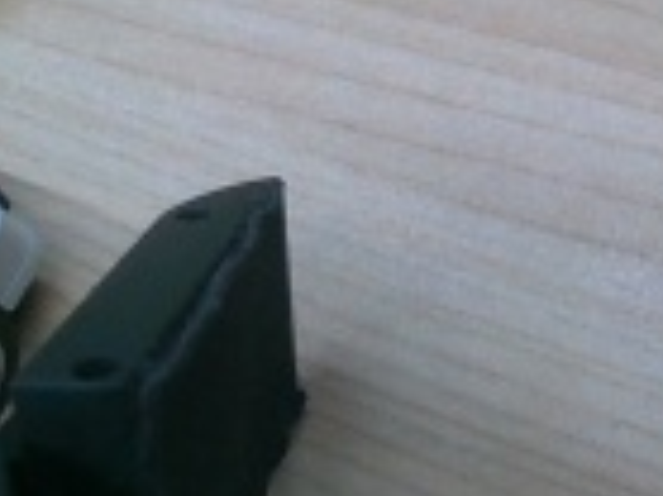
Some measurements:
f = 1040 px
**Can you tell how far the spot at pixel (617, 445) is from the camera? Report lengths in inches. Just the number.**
3.9

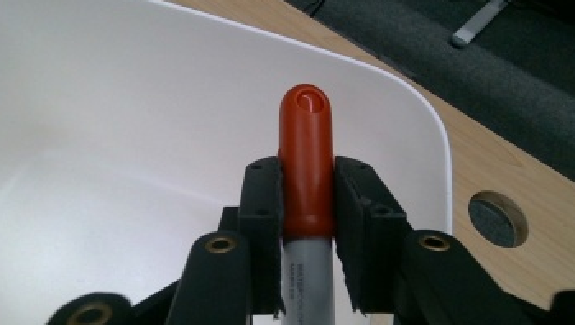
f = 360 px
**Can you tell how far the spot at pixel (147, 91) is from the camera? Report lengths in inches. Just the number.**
7.9

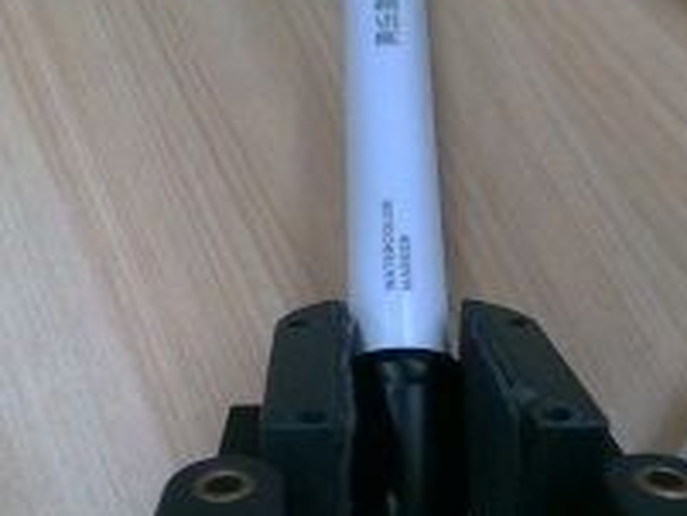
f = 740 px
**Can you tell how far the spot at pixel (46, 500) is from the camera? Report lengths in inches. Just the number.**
4.3

